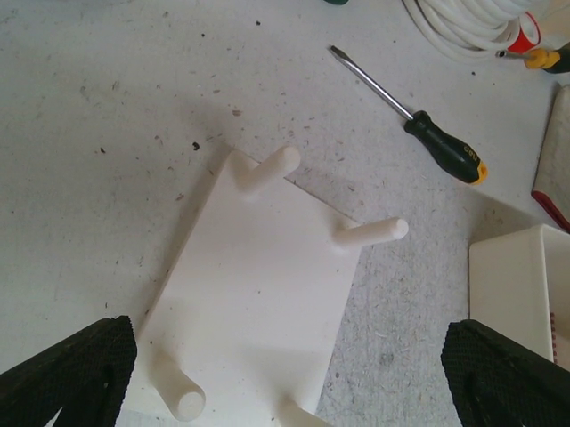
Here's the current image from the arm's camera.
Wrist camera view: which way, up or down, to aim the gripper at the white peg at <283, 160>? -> up
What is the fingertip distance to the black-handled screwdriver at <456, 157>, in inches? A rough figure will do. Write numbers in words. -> twelve inches
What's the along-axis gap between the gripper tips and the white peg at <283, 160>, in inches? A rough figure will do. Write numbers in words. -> four inches
